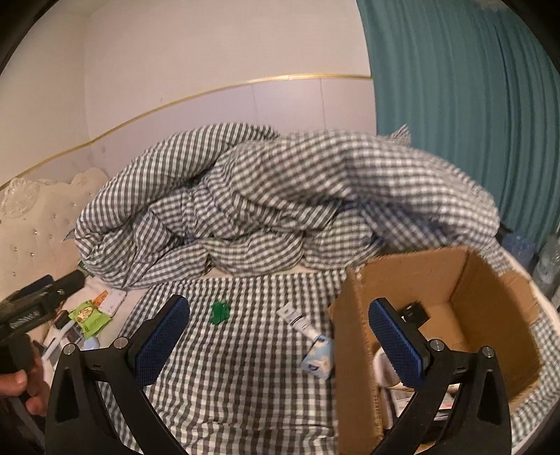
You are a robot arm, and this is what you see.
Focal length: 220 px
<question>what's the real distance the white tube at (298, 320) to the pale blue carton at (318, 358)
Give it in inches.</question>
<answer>4.0 inches</answer>
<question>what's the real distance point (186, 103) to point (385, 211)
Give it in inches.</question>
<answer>50.4 inches</answer>
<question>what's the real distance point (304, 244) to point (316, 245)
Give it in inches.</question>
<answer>1.3 inches</answer>
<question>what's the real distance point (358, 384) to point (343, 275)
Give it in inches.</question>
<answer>12.4 inches</answer>
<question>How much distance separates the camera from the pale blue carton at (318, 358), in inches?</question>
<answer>12.3 inches</answer>
